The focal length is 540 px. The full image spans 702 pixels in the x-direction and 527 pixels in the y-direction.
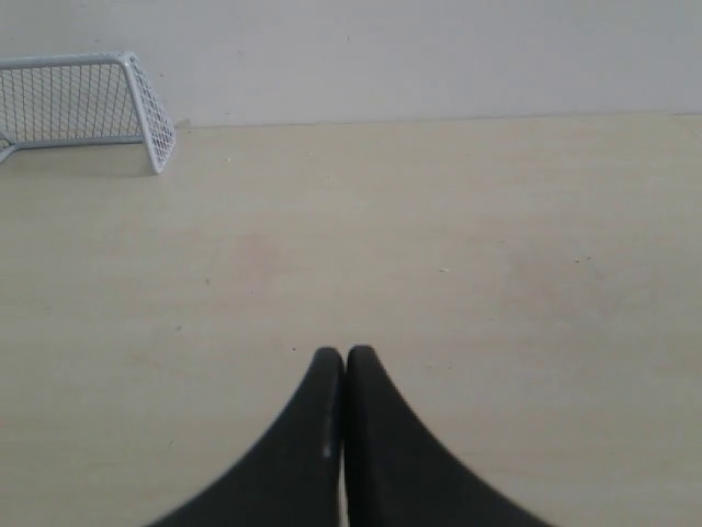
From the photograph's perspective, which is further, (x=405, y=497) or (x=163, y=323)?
(x=163, y=323)

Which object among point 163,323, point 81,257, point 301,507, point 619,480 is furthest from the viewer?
point 81,257

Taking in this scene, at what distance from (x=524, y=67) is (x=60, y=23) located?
0.513 meters

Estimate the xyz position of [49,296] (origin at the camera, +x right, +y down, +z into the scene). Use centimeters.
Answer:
(-22.6, 4.2, 41.2)

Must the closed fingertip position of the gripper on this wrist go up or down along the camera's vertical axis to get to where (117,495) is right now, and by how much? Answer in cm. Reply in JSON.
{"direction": "down", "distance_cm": 9.8}

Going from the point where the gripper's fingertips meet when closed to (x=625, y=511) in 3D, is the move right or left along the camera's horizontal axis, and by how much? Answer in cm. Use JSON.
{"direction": "right", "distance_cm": 13.2}

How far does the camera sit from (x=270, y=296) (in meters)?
0.399

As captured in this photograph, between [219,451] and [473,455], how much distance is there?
0.448 feet

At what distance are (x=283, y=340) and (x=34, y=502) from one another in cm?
15.9

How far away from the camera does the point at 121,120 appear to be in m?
0.617

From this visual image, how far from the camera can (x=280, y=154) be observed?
59.5 centimetres

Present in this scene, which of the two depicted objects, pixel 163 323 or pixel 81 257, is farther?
pixel 81 257

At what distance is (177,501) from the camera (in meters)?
0.276

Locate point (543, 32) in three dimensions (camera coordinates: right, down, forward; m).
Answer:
(0.207, -0.223, 0.583)

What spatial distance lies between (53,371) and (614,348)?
358mm

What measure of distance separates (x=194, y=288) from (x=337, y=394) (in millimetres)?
339

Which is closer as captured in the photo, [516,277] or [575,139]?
[516,277]

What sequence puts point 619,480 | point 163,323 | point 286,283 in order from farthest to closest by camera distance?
point 286,283 > point 163,323 > point 619,480

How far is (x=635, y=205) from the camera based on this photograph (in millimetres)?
475

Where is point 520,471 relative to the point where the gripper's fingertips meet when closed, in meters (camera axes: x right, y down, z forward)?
(0.088, 0.086, 0.159)

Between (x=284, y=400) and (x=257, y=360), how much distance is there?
3.8 centimetres

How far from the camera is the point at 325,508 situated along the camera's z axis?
62 millimetres

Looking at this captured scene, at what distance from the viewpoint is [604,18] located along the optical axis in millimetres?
572

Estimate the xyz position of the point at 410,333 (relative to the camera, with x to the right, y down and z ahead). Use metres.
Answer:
(0.041, 0.061, 0.362)

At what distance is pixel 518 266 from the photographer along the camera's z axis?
415 mm

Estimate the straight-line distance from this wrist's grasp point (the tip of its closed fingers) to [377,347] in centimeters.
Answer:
23.6

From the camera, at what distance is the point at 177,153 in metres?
0.607
